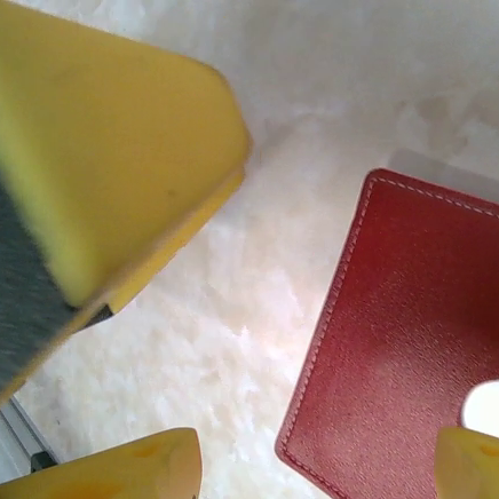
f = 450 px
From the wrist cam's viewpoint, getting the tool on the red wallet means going up.
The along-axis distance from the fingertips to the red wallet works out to 4.9cm.
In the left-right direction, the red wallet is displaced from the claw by 3.7cm right.
